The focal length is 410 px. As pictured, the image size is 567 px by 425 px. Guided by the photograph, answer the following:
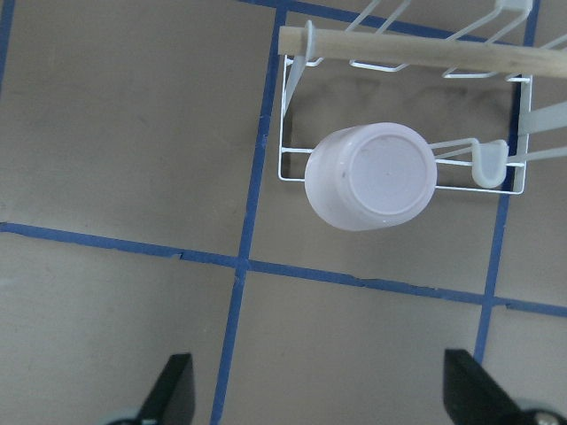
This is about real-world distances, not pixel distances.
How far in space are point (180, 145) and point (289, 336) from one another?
20.3 cm

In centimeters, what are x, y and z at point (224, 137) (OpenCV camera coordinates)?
(-5.5, -6.8, 37.5)

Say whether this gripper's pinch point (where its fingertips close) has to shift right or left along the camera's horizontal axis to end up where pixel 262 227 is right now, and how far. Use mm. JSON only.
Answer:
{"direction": "left", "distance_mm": 33}

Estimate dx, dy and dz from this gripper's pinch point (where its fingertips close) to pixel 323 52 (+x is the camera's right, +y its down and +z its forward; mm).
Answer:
(8, -138, 47)

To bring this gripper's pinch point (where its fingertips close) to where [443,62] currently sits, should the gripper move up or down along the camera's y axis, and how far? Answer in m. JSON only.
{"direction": "up", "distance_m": 0.134}

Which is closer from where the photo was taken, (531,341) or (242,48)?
(242,48)

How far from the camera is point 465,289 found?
39.5 cm

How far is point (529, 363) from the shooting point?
1.316 feet

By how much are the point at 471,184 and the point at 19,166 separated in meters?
0.41

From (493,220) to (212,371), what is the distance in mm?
301

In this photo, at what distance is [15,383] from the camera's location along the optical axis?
37.4cm

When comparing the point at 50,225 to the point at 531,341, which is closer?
the point at 50,225

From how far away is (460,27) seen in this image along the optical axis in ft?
1.26

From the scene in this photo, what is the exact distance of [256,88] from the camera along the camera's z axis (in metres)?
0.37

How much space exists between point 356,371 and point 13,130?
1.255ft

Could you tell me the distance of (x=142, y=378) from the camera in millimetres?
381

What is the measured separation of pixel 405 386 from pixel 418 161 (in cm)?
26.2

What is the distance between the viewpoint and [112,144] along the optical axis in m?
0.37

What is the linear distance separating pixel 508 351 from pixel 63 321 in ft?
1.38

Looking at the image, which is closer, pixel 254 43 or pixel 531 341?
pixel 254 43

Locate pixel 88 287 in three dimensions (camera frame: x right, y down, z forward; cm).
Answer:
(-17.9, 6.8, 37.4)

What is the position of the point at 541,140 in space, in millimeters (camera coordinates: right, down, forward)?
(244, -69, 391)

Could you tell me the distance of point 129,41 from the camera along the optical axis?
0.37 m

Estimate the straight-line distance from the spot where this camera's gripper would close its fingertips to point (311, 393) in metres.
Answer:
0.26

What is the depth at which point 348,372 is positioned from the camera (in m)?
0.39
